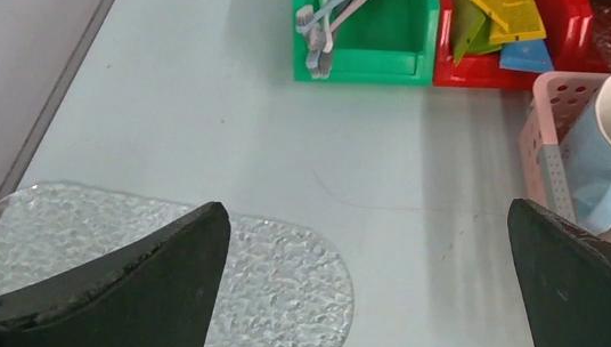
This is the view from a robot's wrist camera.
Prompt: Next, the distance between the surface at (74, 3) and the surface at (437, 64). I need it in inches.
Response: 14.6in

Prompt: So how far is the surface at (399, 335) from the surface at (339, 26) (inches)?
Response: 10.5in

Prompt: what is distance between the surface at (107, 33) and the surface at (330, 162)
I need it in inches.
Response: 10.1in

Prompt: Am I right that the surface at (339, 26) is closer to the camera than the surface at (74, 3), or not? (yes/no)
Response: yes

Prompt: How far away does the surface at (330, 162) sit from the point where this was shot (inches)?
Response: 16.5in

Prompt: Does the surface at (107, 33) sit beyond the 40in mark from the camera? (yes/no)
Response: no

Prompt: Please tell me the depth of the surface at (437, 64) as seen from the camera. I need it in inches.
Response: 16.1in

